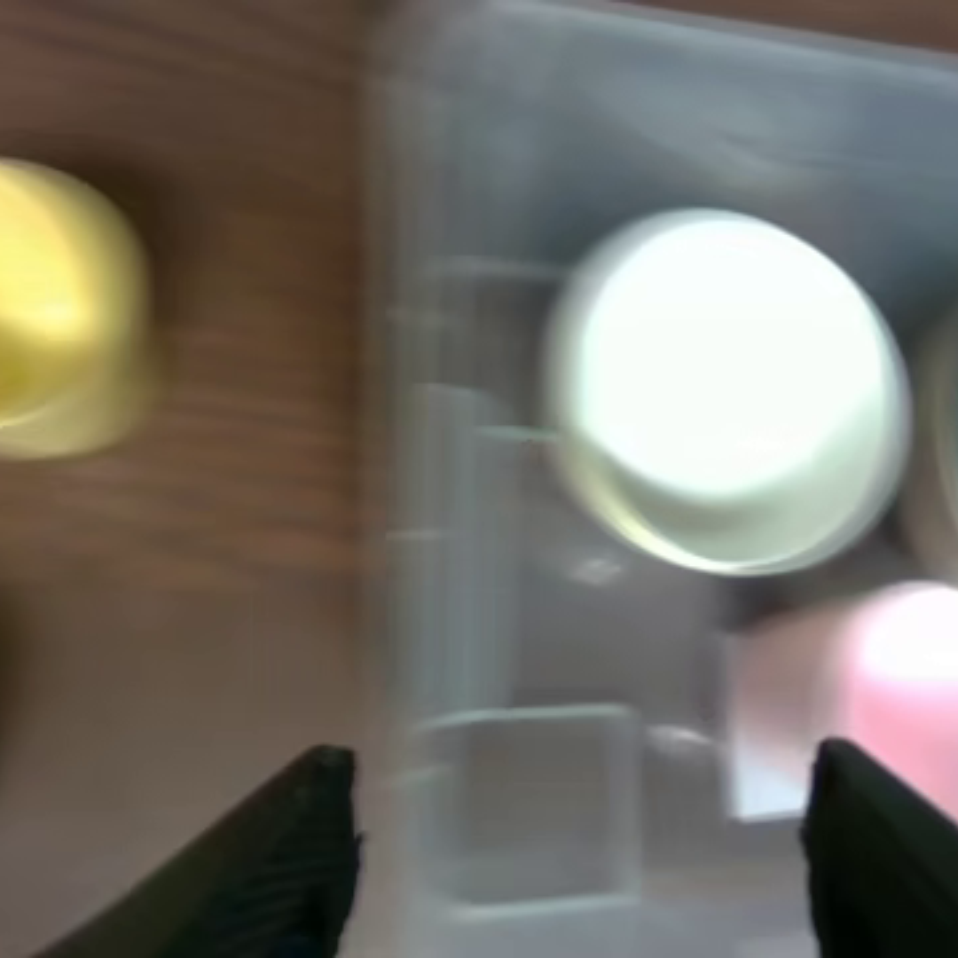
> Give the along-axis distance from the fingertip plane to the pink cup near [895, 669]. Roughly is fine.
14 cm
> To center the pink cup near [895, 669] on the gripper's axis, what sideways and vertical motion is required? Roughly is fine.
Right by 10 cm, down by 10 cm
